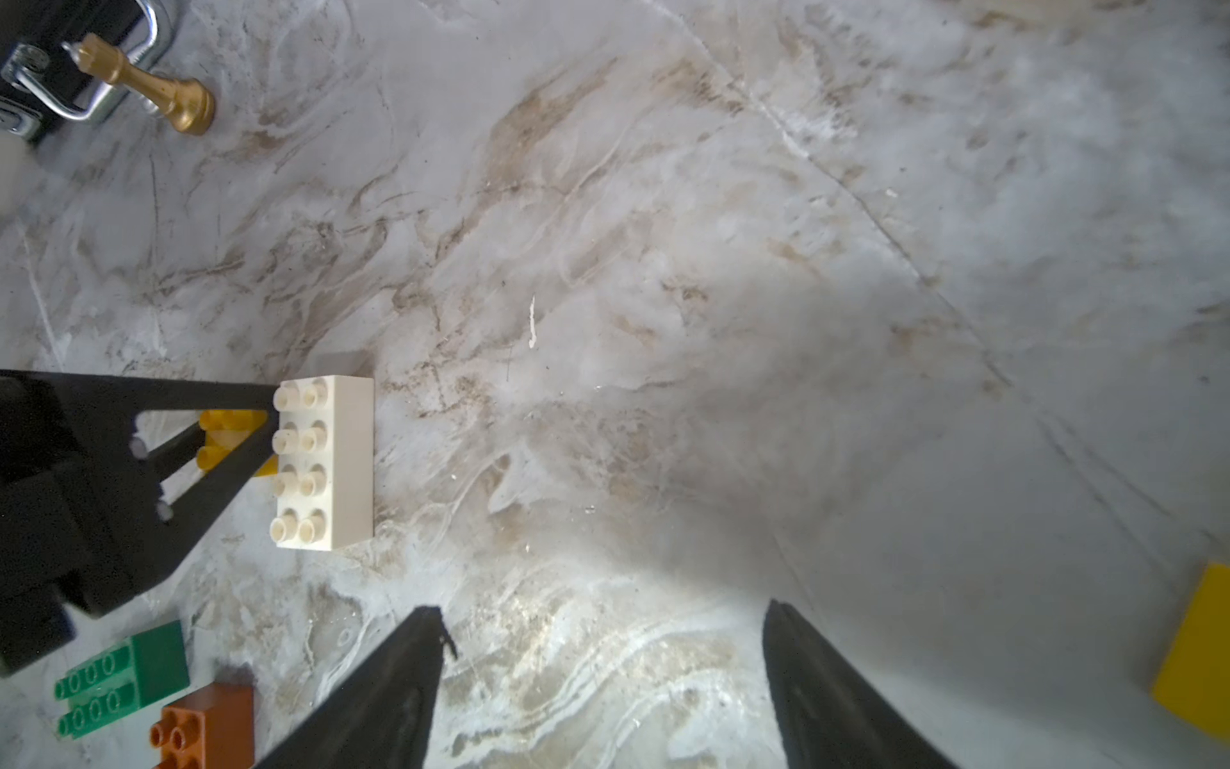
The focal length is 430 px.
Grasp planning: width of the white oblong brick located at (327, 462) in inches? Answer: It measures about 1.5 in.
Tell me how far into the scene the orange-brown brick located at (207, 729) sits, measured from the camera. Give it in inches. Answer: Maybe 7.3 in.
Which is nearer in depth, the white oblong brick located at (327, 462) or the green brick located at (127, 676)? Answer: I'd say the white oblong brick.
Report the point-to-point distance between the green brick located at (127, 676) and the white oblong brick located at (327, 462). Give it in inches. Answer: The distance is about 6.5 in.
